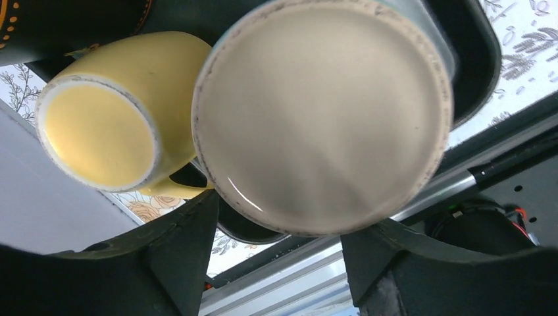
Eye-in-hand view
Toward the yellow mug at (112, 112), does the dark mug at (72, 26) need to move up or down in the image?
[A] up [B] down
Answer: B
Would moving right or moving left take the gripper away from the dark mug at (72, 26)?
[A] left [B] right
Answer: B
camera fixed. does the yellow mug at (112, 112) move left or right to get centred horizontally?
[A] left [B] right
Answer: B
